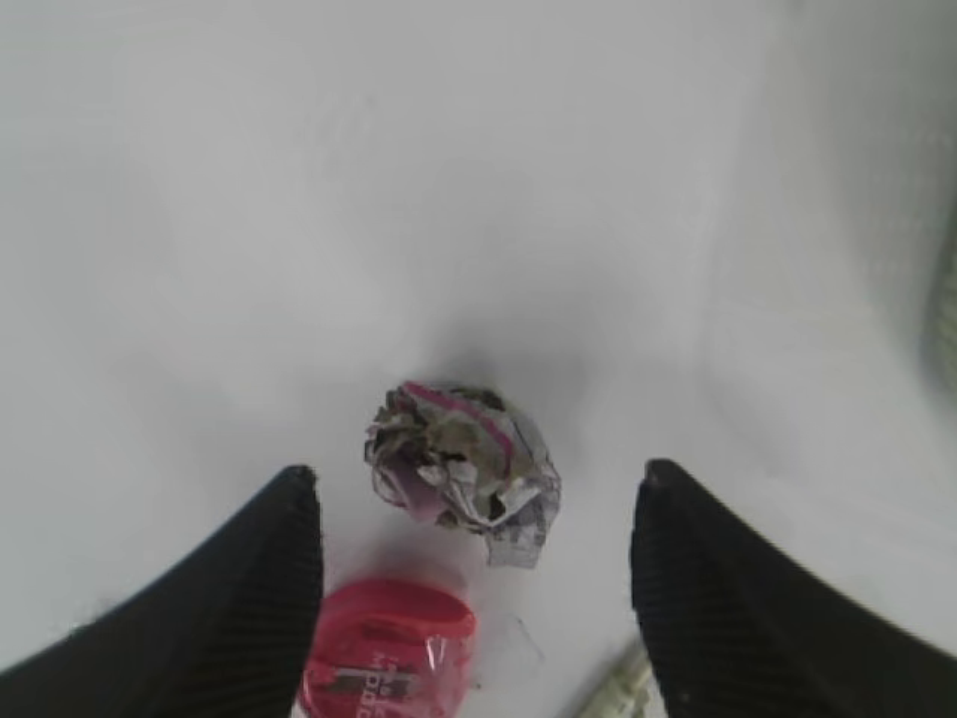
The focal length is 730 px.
What's the depth of the ball in this frame (cm)? Use a full sentence. Answer: The distance between the lens and the ball is 15.4 centimetres.
